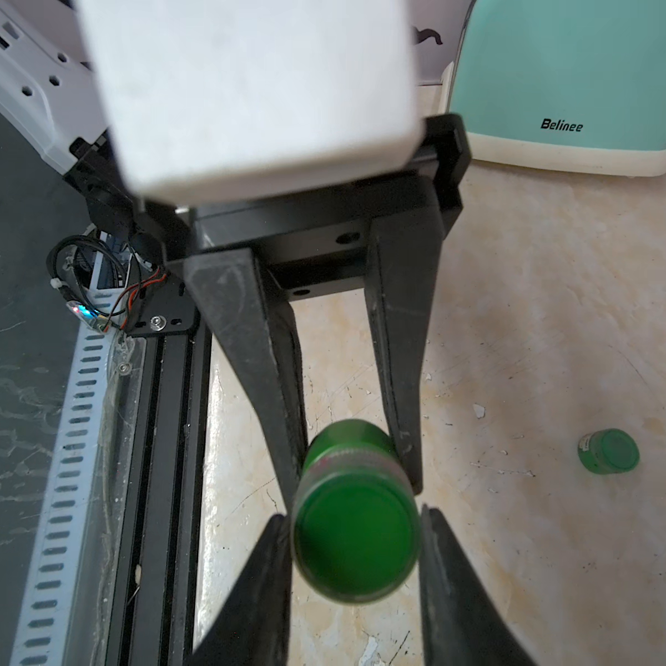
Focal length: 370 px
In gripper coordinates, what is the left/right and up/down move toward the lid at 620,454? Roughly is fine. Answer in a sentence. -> The alignment correction needed for the lid at 620,454 in the gripper's own frame is 23 centimetres to the right and 15 centimetres down.
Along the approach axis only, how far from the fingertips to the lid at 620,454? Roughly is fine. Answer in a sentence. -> Along the tool axis, the lid at 620,454 sits beyond the tool tip by 17 centimetres.
